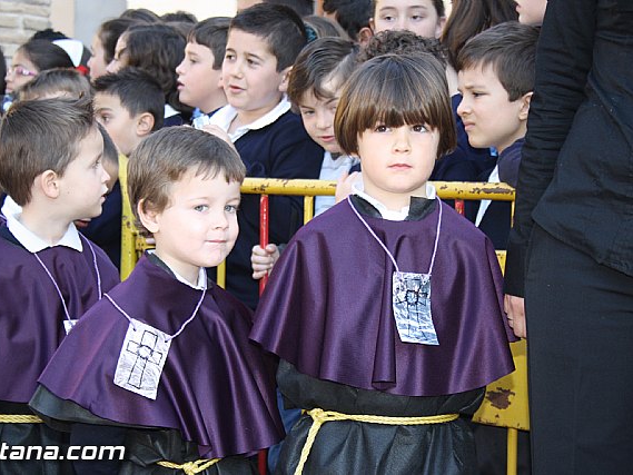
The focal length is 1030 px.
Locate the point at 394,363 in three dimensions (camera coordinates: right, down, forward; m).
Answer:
(0.23, 0.37, 3.00)

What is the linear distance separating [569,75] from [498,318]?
0.83 m

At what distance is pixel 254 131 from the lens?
486 cm

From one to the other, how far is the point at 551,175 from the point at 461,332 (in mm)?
619

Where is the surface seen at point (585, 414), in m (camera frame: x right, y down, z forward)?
(0.67, 0.44, 2.57)

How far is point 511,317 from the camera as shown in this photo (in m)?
3.01

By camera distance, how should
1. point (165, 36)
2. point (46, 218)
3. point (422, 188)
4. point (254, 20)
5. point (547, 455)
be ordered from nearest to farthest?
point (547, 455), point (422, 188), point (46, 218), point (254, 20), point (165, 36)

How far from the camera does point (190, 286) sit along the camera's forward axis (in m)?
3.29

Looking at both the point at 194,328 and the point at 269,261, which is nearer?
the point at 194,328

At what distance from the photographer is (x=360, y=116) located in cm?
315

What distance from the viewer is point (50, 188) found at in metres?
3.83

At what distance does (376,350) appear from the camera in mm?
3004

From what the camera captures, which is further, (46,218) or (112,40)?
(112,40)

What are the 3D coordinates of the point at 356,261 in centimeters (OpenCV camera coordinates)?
(12, 7, 306)

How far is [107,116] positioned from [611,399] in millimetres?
3690

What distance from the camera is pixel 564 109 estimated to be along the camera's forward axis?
8.82ft

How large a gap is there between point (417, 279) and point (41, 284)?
1.44 metres

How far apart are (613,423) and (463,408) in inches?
27.2

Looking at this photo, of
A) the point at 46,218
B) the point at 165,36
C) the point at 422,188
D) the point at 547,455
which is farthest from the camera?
the point at 165,36

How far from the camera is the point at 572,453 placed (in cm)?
260

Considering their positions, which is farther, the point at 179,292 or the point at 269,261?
the point at 269,261

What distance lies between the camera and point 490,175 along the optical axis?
4.34 m

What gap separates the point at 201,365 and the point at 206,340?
80mm
